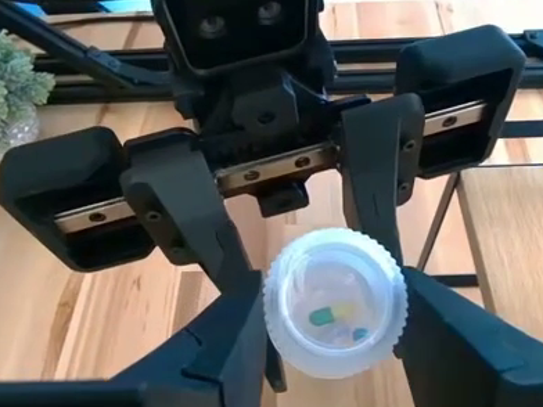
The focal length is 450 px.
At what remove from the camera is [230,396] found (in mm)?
65

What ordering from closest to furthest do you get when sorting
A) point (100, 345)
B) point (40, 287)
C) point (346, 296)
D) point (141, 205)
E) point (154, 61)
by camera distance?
point (346, 296), point (141, 205), point (100, 345), point (40, 287), point (154, 61)

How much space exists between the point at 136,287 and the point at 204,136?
26.6 cm

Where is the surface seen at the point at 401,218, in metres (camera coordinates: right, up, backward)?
(0.120, -0.013, -0.409)

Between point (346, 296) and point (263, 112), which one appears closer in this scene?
point (346, 296)

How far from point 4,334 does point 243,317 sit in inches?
15.00

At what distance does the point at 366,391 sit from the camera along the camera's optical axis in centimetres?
32.5

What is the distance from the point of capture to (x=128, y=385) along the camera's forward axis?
35 millimetres

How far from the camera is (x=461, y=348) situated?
0.220 feet

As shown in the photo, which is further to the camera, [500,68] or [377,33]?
[377,33]

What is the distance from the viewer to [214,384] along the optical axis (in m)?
0.058

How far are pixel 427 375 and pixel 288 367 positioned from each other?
0.279 metres

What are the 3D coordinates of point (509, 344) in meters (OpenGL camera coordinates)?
(0.036, -0.021, -0.066)

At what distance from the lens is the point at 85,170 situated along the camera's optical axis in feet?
0.481

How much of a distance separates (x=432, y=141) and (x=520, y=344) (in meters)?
0.129

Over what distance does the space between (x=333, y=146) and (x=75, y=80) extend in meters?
0.466

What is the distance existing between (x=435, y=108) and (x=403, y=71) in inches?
0.75

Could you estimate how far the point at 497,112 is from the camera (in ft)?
0.563

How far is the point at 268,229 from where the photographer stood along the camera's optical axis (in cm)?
41.6

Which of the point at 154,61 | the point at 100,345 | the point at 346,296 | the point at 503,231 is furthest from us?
the point at 154,61

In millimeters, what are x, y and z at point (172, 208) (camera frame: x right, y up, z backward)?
(-32, -2, -146)

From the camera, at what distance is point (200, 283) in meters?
0.389

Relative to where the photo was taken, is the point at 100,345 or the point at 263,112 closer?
the point at 263,112
